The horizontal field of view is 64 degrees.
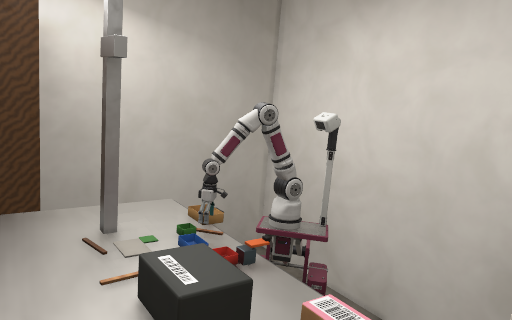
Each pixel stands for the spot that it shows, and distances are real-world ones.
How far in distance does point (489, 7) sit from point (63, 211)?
8.161ft

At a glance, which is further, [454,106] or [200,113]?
[200,113]

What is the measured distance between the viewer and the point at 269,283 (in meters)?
1.449

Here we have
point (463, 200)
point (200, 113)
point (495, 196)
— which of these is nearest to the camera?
point (495, 196)

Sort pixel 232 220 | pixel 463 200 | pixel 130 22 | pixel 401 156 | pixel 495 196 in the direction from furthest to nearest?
1. pixel 232 220
2. pixel 130 22
3. pixel 401 156
4. pixel 463 200
5. pixel 495 196

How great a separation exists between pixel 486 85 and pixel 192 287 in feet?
6.589

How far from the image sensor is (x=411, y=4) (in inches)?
102.83

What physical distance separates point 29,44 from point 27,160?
56.3 centimetres

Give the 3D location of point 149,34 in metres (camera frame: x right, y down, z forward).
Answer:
(-0.793, -0.935, 3.040)

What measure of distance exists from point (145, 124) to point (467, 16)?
2285mm

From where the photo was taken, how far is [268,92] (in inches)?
148.35

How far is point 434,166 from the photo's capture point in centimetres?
252.0

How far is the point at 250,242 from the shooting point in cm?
161.2

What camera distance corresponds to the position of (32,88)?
198.7 cm

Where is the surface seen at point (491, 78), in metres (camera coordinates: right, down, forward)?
(1.288, -0.446, 2.232)

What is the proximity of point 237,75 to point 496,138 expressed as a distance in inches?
81.53

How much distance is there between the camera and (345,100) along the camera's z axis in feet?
10.136

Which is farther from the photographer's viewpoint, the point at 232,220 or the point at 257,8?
the point at 232,220

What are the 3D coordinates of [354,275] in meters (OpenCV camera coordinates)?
(0.742, 0.870, 3.074)

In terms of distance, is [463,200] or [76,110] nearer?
[463,200]

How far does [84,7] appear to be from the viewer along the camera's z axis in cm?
275.5

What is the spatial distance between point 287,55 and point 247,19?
0.465 meters

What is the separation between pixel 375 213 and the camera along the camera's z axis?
9.503 ft
